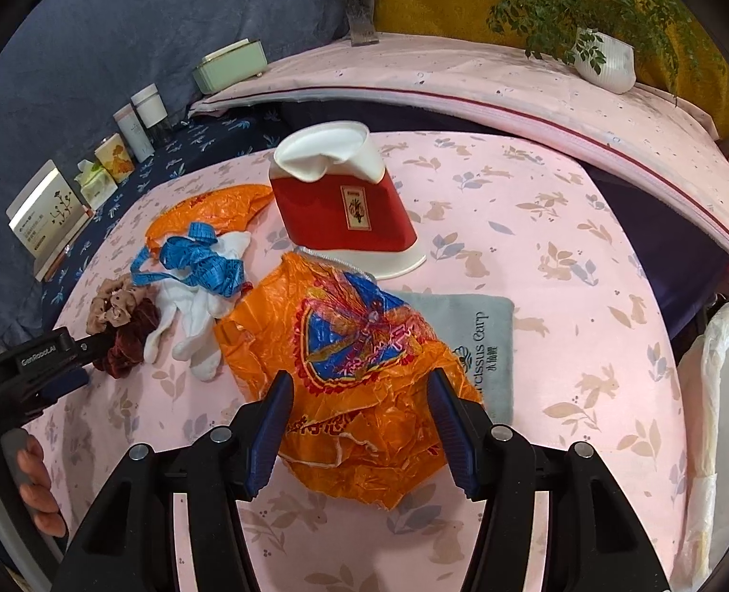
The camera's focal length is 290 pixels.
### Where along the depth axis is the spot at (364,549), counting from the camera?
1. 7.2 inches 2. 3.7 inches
2.

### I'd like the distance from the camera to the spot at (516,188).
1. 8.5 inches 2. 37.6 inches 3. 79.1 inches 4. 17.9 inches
1.

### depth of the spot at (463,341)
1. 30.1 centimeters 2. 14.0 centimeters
2.

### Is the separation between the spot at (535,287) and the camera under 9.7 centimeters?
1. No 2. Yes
1.

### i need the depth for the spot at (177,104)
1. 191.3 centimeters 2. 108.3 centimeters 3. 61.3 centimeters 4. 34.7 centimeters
3.

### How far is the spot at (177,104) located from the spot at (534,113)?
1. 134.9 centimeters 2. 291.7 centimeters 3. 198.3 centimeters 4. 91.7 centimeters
4.

